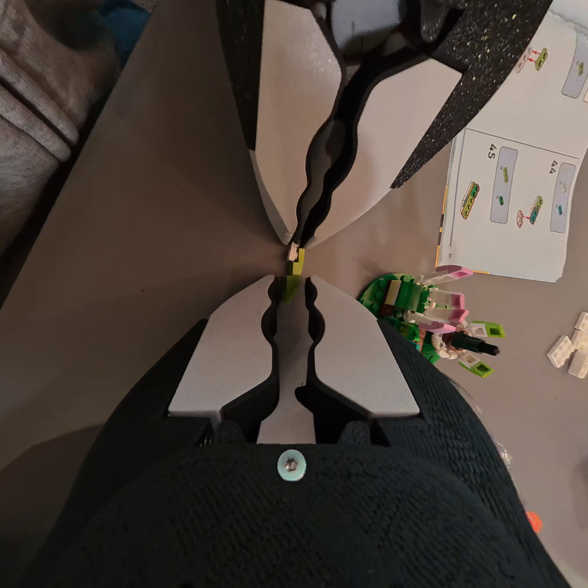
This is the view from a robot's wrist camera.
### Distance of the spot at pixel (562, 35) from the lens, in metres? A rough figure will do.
Approx. 0.17m.

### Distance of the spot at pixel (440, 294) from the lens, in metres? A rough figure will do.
Approx. 0.15m.

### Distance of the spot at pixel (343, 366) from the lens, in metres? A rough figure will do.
Approx. 0.08m.

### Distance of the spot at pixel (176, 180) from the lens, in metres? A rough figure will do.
Approx. 0.13m.

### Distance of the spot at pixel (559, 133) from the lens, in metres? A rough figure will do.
Approx. 0.19m.

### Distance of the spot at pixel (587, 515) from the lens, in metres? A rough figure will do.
Approx. 0.25m.

